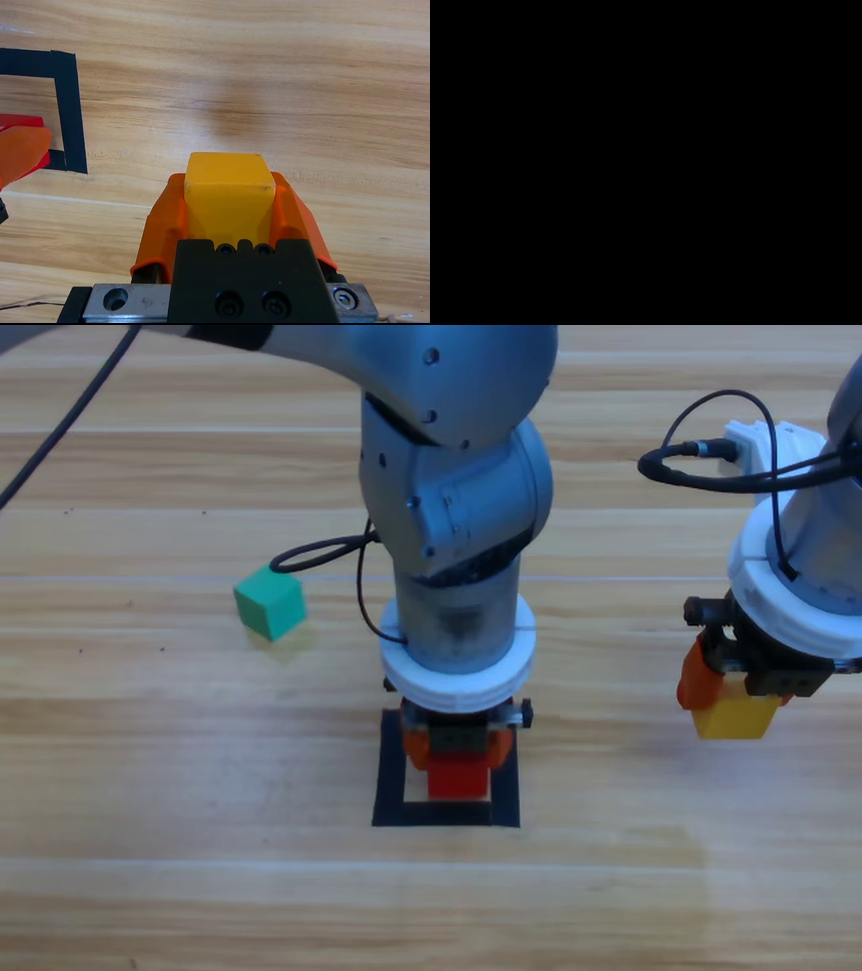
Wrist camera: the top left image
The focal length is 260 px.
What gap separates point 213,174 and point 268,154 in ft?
0.375

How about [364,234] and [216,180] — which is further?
[364,234]

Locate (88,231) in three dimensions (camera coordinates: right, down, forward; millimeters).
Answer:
(-129, 65, 268)

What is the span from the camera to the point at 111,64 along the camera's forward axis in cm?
20.5

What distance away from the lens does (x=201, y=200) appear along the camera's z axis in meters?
0.117

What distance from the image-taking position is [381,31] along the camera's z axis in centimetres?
18.4

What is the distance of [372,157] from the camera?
0.721ft

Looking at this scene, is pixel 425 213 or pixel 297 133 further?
pixel 425 213

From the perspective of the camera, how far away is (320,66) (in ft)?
0.642

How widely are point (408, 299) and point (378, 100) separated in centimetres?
21.8

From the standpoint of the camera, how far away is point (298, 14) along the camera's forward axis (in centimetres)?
18.4

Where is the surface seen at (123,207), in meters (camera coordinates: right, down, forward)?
(-0.088, 0.040, 0.255)

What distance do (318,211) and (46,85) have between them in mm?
260

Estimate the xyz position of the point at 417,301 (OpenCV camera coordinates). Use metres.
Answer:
(0.214, 0.142, 0.276)

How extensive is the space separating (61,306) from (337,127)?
36.1 cm

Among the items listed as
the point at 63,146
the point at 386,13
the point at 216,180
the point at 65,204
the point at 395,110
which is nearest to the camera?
the point at 216,180

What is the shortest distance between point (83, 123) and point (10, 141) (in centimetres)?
5.6

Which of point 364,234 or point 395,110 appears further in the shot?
point 364,234

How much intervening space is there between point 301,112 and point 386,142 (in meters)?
0.076

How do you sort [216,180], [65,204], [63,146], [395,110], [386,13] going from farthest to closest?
1. [65,204]
2. [63,146]
3. [395,110]
4. [386,13]
5. [216,180]

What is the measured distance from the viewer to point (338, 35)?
0.187 meters

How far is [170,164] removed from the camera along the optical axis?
234 millimetres

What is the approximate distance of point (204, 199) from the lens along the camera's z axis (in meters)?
0.117
